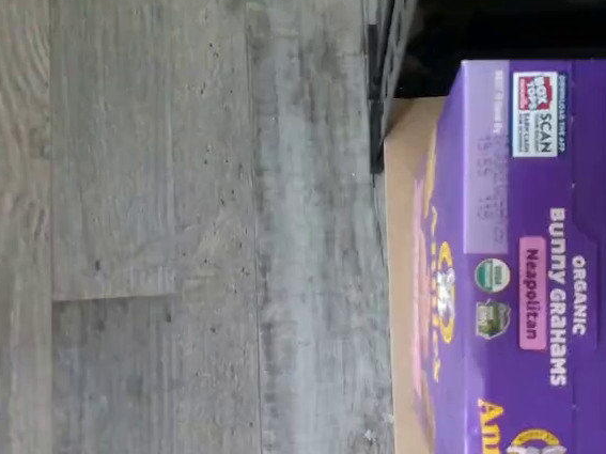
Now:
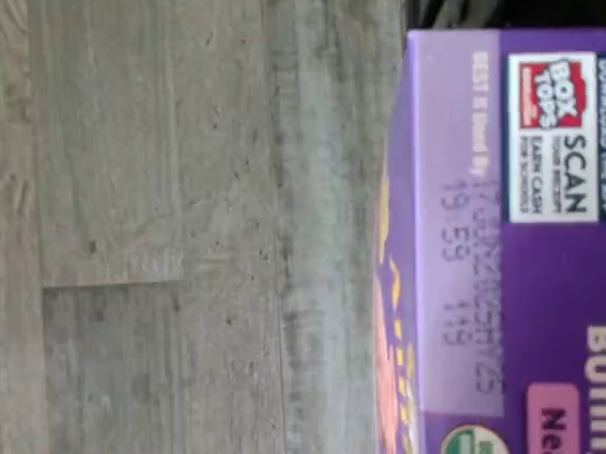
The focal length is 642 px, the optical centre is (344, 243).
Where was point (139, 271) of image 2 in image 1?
[137, 286]
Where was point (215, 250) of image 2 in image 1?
[203, 267]
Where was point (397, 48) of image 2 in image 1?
[361, 96]
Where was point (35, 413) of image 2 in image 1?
[41, 411]
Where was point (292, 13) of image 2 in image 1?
[272, 67]
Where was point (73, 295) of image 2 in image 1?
[79, 307]
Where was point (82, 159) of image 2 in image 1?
[91, 189]
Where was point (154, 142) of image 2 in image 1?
[153, 175]
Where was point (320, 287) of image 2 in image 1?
[294, 300]
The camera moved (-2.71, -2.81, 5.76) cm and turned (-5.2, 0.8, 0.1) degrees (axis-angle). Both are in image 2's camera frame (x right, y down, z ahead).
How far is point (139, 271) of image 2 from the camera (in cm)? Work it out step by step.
In image 1: (137, 286)
Lens distortion: small
With the camera's turn undone = (137, 286) rotated by (5.2, -0.8, -0.1) degrees = (128, 228)
Parallax in y = 228 - 271 = -43 px
Pixels from centre = 228 - 243 = -15 px
Depth = (focal length * move down - pixels from centre * move ahead) / parallax = (642 * (-2.81) - (-15) * 5.76) / (-43) = (-1804.02 - (-86.4)) / (-43) = -1717.62 / (-43) = 39.9 cm
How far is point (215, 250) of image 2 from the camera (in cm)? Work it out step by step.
In image 1: (203, 267)
Lens distortion: small
With the camera's turn undone = (203, 267) rotated by (5.2, -0.8, -0.1) degrees = (193, 209)
Parallax in y = 209 - 250 = -41 px
Pixels from centre = 209 - 243 = -34 px
Depth = (focal length * move down - pixels from centre * move ahead) / parallax = (642 * (-2.81) - (-34) * 5.76) / (-41) = (-1804.02 - (-195.84)) / (-41) = -1608.18 / (-41) = 39.2 cm
